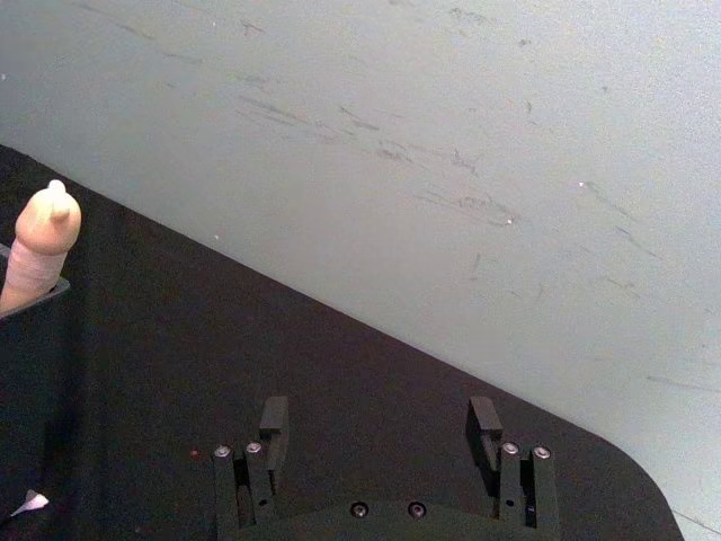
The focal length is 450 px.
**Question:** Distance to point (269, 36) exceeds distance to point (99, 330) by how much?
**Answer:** 2.3 inches

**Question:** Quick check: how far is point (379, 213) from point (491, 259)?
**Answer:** 4.4 inches

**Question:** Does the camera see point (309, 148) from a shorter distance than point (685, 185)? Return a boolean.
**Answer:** false

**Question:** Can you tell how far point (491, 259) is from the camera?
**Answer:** 15.7 inches

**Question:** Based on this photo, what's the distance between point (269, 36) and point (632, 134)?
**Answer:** 12.1 inches

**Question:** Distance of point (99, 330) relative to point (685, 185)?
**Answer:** 17.9 inches

